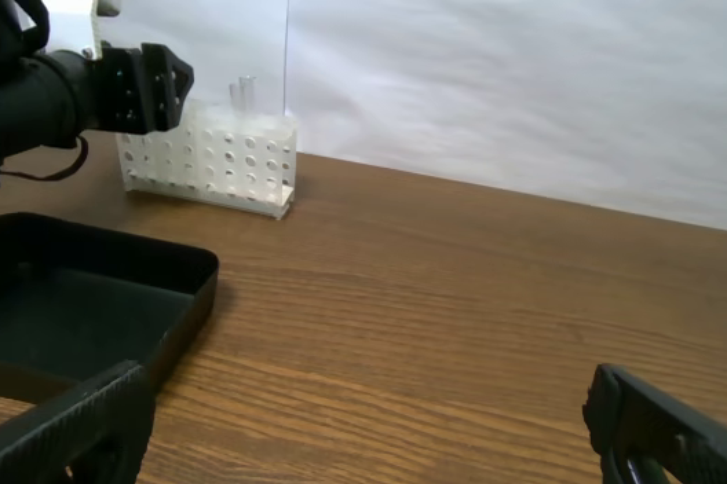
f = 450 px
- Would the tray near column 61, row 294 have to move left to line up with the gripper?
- no
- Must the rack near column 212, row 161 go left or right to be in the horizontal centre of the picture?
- right
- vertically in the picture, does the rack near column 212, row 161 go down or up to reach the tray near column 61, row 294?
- down
